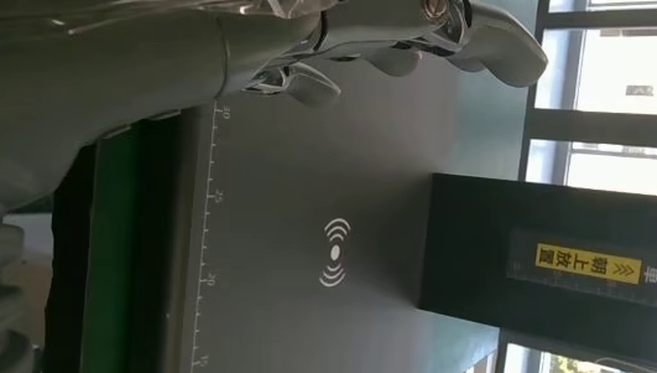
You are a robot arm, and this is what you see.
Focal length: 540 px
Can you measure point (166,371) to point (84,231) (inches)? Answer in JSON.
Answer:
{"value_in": 3.2}
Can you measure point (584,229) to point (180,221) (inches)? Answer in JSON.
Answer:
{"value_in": 12.5}
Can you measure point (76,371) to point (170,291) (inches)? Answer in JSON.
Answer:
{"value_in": 2.2}
